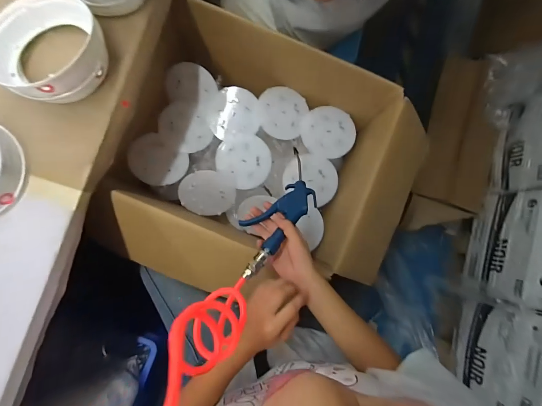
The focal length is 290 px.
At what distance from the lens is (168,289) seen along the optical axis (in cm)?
63.4

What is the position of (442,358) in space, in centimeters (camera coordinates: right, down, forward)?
(67.8, 61.6, 114.0)

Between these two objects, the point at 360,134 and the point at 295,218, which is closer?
the point at 295,218

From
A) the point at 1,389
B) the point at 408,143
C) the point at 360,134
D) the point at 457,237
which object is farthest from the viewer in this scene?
the point at 457,237

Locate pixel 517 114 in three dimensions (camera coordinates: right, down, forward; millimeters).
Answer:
(942, -339, 1103)

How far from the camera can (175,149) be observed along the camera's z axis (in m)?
0.682

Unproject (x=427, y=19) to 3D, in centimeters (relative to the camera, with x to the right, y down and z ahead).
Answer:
(67.5, -79.1, 124.0)

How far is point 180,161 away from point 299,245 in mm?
389

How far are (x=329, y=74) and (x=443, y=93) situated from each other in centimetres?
82.4

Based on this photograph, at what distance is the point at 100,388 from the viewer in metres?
0.743

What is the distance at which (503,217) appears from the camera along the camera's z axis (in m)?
1.030

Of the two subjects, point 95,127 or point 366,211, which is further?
point 366,211

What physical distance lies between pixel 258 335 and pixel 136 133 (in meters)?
0.501

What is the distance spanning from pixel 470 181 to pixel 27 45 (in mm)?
1389

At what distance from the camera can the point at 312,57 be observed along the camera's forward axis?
58.7 cm

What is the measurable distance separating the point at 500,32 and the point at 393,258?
100.8 centimetres

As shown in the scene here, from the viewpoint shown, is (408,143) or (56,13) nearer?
(56,13)

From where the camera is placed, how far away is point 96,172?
453mm

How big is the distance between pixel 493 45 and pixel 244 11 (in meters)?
1.117

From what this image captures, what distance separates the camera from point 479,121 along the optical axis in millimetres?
1133

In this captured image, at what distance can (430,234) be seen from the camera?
4.067 ft

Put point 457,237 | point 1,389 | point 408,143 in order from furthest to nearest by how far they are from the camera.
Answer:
1. point 457,237
2. point 408,143
3. point 1,389

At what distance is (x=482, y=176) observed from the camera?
3.724 feet
